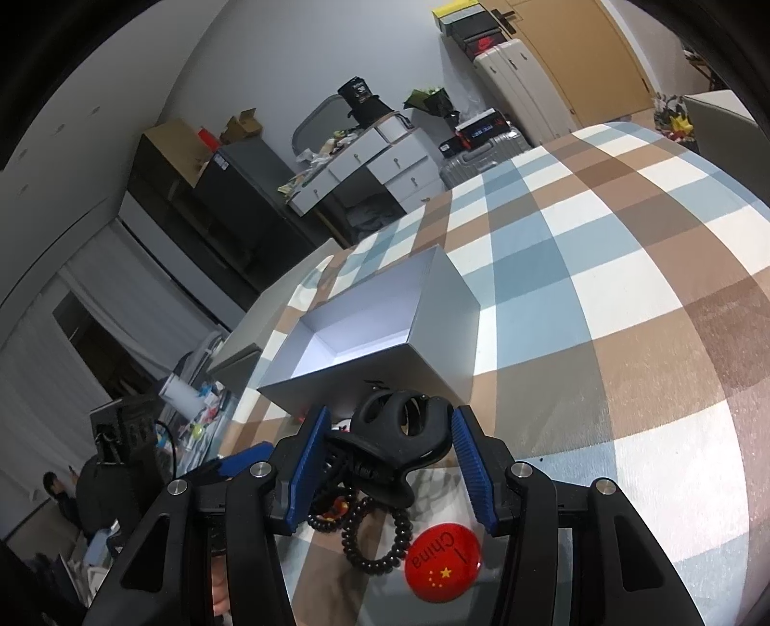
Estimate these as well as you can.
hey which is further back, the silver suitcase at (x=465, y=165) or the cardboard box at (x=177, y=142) the cardboard box
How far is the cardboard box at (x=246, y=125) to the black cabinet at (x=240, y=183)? about 58.5 cm
